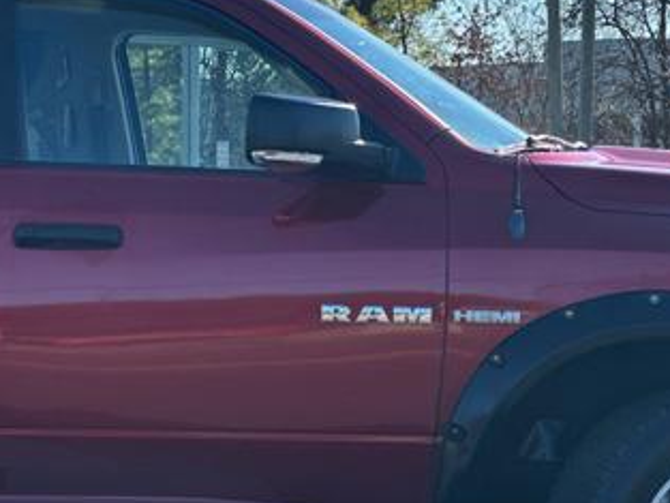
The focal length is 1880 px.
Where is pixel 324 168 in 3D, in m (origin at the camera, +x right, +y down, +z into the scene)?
(-0.03, -0.22, 5.01)

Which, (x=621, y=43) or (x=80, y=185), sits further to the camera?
(x=621, y=43)

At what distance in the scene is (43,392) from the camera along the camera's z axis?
5.01 meters

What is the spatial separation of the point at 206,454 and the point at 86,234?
2.18 ft

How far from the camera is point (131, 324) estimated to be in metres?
4.98

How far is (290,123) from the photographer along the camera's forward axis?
487 cm

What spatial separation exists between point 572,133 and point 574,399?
33350mm

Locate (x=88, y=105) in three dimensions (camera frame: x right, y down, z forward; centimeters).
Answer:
(-69, -41, 530)

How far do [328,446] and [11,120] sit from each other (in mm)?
1250

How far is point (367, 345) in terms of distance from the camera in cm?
495

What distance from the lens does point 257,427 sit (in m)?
4.99

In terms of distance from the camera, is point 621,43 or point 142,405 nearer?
point 142,405

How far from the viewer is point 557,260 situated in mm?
4964

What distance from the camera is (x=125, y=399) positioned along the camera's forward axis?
499 centimetres

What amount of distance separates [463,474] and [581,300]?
56 cm

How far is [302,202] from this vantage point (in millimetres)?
5021

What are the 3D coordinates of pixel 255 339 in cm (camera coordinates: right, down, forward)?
(-21, 23, 496)

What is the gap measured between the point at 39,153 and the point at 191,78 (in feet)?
1.59

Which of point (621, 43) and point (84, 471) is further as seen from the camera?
point (621, 43)

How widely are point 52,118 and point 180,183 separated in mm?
437

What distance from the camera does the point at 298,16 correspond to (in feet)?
17.7
